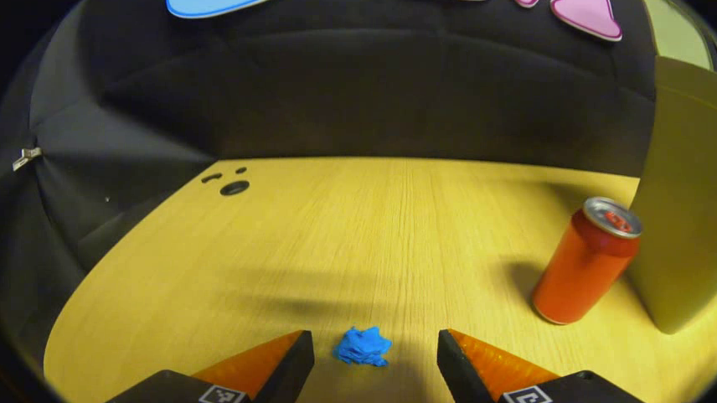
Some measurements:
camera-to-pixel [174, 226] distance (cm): 33.6
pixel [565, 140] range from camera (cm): 36.2
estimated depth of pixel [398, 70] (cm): 34.6
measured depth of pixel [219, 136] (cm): 45.8
